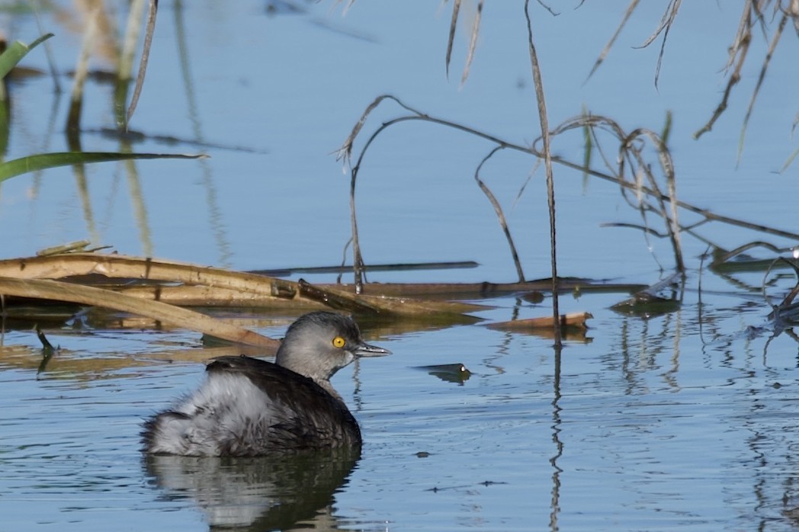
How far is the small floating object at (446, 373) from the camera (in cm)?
1463.3
